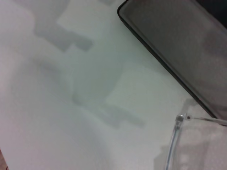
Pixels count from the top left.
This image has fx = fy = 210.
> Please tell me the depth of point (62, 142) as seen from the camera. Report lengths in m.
Approx. 0.244 metres.
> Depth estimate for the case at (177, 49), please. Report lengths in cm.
Approx. 21.8 centimetres.
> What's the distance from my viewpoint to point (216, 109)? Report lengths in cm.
Approx. 20.4 centimetres.
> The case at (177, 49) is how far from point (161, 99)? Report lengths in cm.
Approx. 5.3 centimetres.
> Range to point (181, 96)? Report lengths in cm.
Approx. 21.7 centimetres.
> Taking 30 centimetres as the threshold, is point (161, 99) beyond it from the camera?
No.
